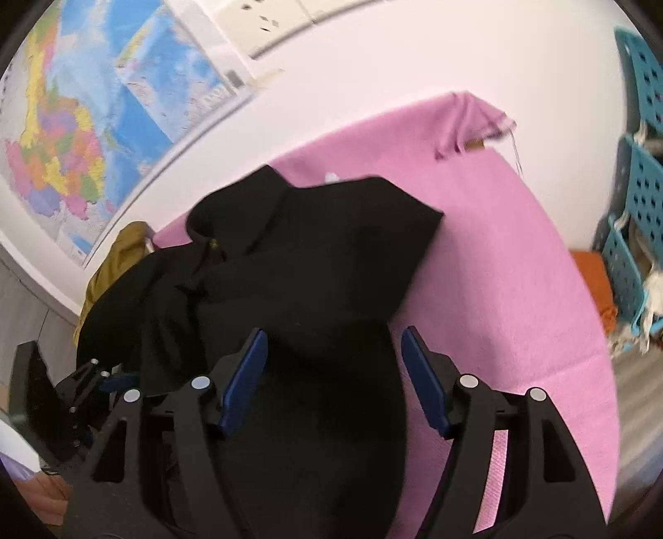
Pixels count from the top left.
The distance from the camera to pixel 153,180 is 36.0 cm.
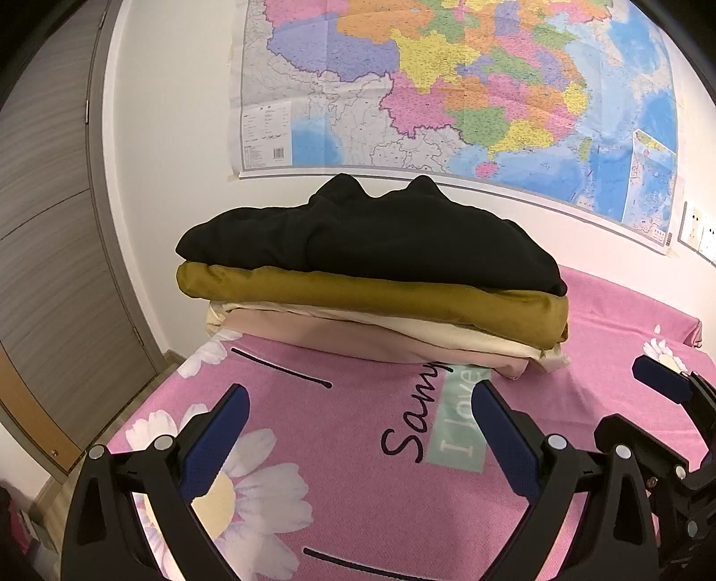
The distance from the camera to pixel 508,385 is 20.7 cm.
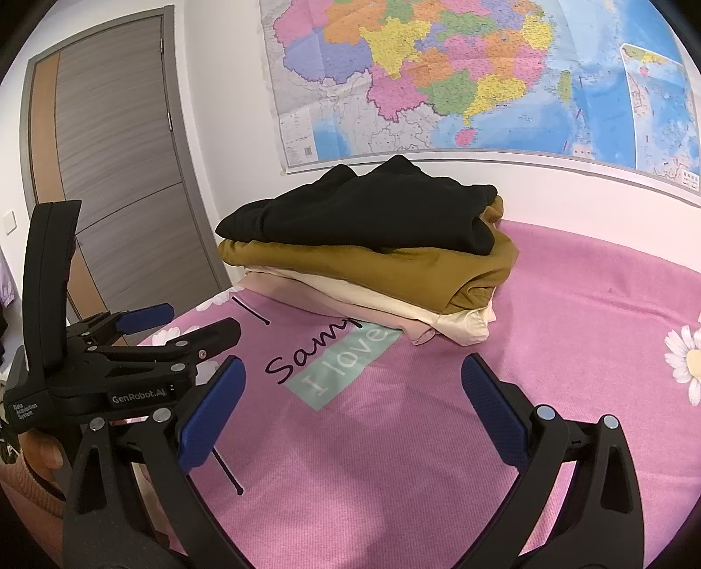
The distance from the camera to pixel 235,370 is 10.0 cm.
